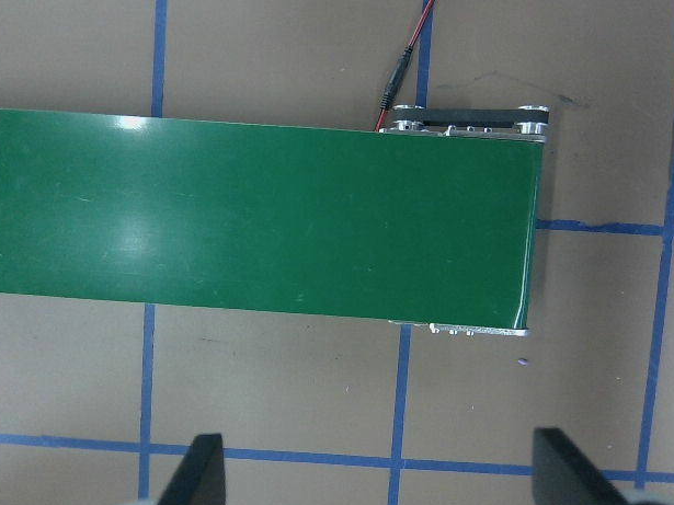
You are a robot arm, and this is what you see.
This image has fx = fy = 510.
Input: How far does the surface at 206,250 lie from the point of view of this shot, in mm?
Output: About 407 millimetres.
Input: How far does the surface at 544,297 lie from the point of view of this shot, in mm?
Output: About 476 millimetres.
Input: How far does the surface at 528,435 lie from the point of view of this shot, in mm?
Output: About 487 millimetres.
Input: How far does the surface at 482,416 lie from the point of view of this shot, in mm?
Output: About 486 millimetres.
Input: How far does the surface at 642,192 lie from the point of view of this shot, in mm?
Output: About 467 millimetres.
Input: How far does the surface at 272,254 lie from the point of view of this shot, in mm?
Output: About 406 millimetres.
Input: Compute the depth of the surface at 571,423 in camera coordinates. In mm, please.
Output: Roughly 486 millimetres.
